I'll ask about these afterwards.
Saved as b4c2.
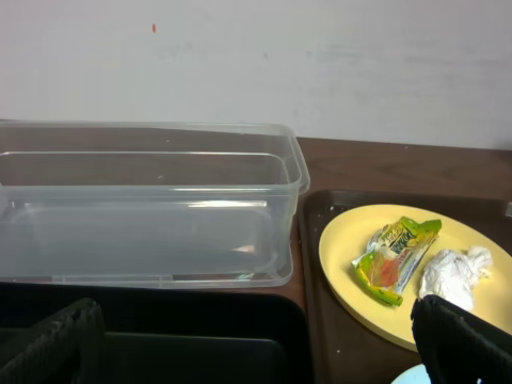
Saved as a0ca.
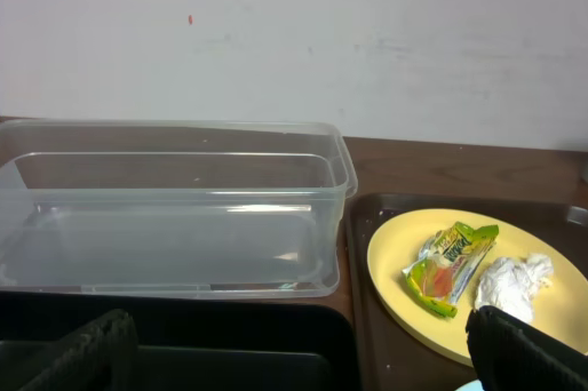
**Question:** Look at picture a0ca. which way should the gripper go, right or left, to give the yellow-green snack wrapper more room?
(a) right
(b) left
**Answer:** (b) left

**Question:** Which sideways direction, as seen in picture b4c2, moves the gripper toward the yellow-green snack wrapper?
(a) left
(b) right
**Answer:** (b) right

